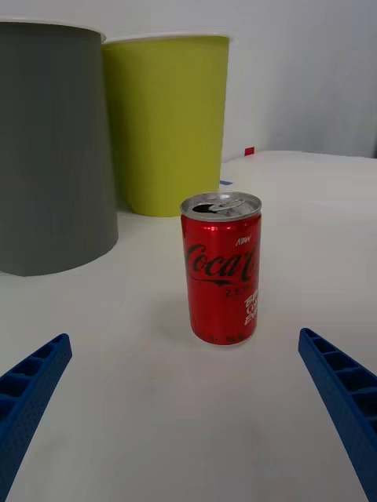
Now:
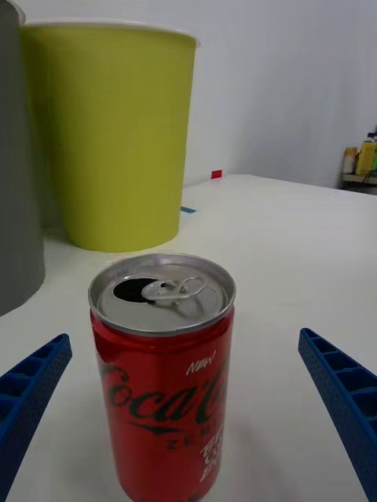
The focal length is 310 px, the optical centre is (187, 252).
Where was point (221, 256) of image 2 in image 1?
hidden
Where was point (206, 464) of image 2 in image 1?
[247, 314]
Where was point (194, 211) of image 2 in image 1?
[230, 183]
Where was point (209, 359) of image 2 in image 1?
[248, 238]
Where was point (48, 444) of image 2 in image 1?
[148, 319]
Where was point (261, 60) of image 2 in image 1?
[290, 38]
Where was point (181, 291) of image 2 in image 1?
[230, 205]
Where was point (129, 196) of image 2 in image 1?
[180, 170]
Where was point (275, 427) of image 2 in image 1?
[293, 311]
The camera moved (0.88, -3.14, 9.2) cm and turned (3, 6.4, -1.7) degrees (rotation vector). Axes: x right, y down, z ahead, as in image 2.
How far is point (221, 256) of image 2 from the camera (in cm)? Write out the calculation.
Same point in image 1: hidden, so can't triangulate
Depth ≈ 36.4 cm
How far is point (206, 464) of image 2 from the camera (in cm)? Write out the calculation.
Same point in image 1: (247, 314)
Lens distortion: small
Without the rotation = (247, 314) rotated by (-3, -6.4, 1.7) degrees = (210, 331)
Shift in y = 331 − 464 = -133 px
Pixels from centre = 331 − 252 = 79 px
Depth = (focal length × move down − pixels from centre × move ahead) / shift = (310 × (-3.14) − 79 × 9.2) / (-133) = (-973.4 − 726.8) / (-133) = -1700.2 / (-133) = 12.8 cm
